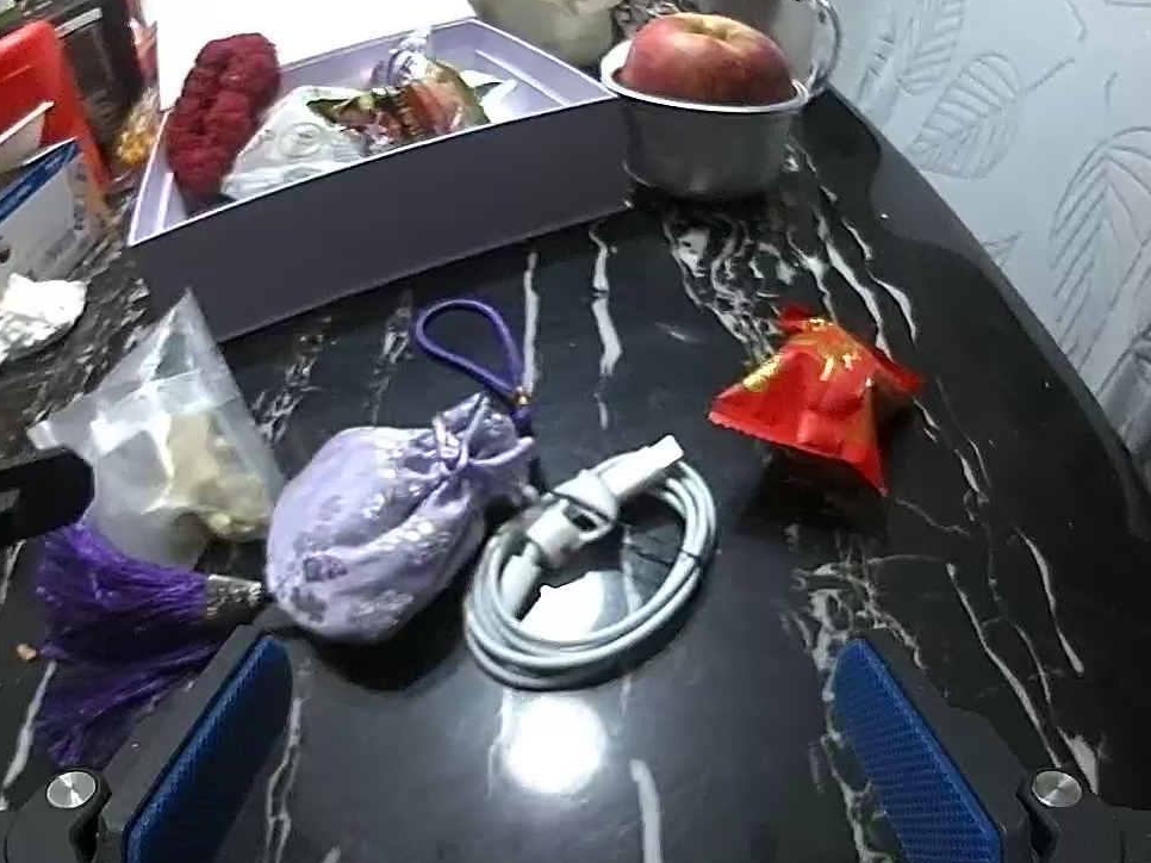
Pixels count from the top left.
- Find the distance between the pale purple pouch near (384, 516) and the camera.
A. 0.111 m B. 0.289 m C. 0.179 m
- C
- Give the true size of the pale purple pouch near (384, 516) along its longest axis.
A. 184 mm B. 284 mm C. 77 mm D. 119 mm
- C
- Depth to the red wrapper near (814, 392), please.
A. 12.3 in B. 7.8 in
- B
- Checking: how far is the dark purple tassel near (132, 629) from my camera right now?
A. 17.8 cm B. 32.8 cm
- A
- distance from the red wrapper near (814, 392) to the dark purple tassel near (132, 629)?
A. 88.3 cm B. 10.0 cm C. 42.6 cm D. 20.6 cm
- D
